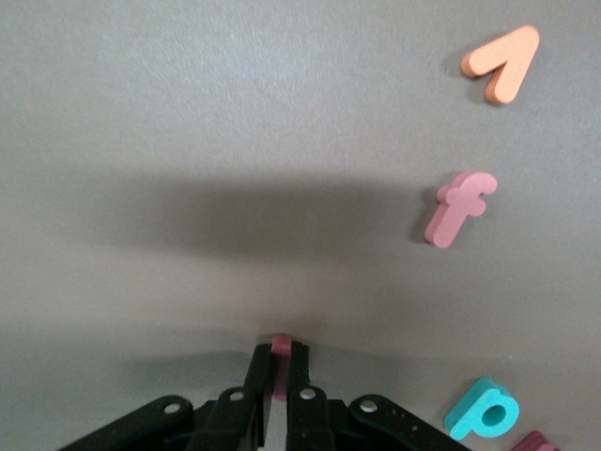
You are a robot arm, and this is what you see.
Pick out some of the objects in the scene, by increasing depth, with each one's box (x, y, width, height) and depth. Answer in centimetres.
- magenta foam piece: [425, 172, 73, 76]; 13.8 cm
- teal foam letter: [444, 378, 75, 63]; 17.0 cm

